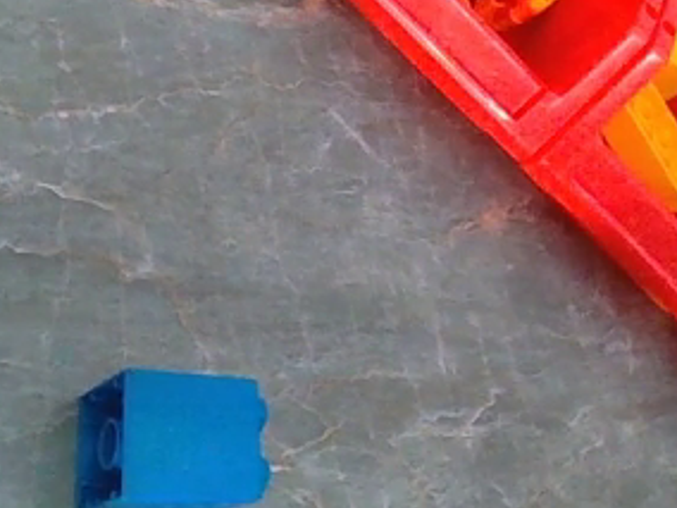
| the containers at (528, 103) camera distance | 36 cm |
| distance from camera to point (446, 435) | 33 cm |
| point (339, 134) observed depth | 35 cm |
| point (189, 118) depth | 31 cm |
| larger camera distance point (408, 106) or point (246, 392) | point (408, 106) |
